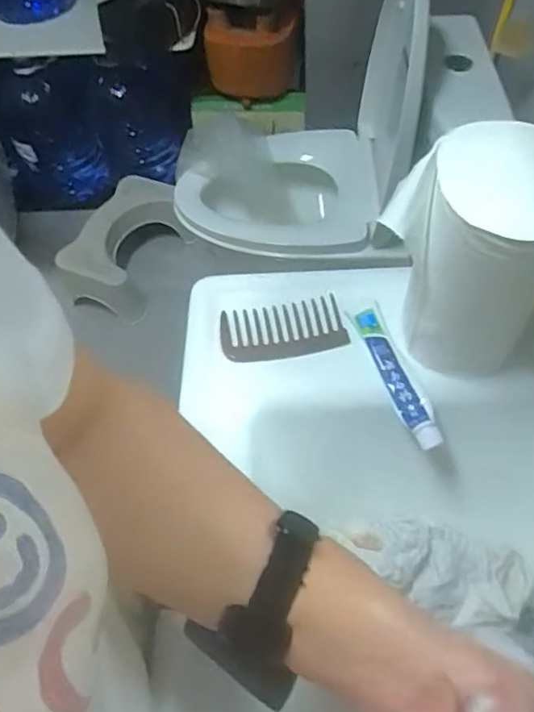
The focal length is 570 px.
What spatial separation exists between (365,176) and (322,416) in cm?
99.5

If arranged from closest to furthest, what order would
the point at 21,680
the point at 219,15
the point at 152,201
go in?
the point at 21,680 → the point at 219,15 → the point at 152,201

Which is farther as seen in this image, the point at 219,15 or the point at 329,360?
the point at 219,15

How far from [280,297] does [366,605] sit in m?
0.345

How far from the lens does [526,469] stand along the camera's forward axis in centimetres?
53.0

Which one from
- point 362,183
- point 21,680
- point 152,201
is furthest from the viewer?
point 152,201

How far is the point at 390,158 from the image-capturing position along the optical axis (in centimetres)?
130.6

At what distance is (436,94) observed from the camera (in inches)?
42.74

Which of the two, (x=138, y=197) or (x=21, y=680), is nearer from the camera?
(x=21, y=680)

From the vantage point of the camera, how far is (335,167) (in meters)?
1.384

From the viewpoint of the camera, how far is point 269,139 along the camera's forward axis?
137.5 centimetres

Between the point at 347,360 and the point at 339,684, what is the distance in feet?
0.966

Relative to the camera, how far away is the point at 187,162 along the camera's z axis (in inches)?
57.29

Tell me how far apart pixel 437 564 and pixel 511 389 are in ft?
0.545

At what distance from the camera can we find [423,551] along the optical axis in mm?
505

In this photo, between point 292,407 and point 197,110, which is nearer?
point 292,407

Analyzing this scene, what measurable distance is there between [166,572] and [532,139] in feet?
1.274

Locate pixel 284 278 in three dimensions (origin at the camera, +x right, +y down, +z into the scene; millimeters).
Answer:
(18, -82, 603)

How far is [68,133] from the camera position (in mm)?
1802

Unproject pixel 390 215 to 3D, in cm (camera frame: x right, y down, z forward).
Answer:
(9.0, -10.3, 41.2)

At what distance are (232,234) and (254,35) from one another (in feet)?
2.289

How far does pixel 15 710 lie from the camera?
0.484ft

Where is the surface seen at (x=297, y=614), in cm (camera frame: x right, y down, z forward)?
(1.5, 12.7, 29.1)
